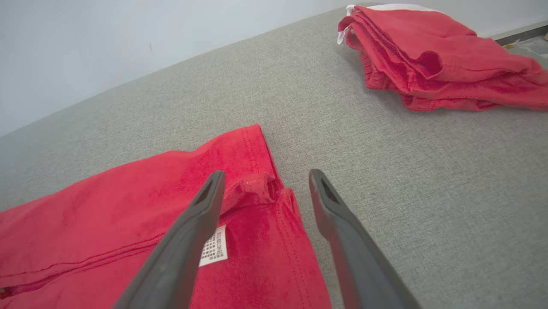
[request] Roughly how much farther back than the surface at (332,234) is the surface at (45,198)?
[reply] approx. 0.127 m
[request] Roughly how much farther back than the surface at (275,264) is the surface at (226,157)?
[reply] approx. 0.054 m
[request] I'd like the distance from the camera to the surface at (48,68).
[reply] approx. 0.457 m
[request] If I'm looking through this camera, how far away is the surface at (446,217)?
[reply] approx. 0.145 m
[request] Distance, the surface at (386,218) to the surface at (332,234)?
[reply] approx. 0.095 m
